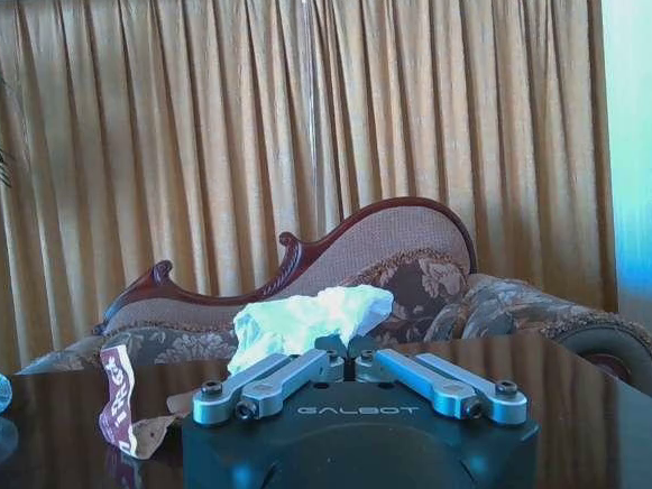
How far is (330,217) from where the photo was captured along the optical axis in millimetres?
2451

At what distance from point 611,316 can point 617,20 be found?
5.098 ft

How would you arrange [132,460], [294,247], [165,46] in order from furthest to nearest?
[165,46], [294,247], [132,460]

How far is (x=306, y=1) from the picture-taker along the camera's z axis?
2.39 metres

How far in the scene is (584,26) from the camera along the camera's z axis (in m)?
2.42

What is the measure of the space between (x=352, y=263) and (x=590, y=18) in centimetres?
196.7

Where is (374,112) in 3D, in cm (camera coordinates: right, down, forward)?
(27.1, -74.2, 246.6)

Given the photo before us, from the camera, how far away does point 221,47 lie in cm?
239.9

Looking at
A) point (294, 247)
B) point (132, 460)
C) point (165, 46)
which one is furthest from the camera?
point (165, 46)

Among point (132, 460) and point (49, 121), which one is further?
point (49, 121)

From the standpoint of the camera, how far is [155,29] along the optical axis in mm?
2389

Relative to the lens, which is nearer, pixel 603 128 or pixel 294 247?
pixel 294 247

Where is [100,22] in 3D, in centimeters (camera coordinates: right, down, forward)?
(-124.2, -122.3, 238.1)

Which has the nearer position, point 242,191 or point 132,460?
point 132,460

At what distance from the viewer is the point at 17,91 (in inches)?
94.42

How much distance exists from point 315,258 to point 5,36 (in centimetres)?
214.8

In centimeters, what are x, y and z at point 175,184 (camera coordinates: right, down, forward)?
(-84.2, -33.8, 245.1)

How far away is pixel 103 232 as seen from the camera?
247.9 cm

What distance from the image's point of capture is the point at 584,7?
241.8 centimetres

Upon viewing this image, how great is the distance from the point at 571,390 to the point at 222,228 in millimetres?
2127

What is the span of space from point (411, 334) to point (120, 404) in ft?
4.17

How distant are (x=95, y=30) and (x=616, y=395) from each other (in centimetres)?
281.6

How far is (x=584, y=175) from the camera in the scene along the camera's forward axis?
2466mm
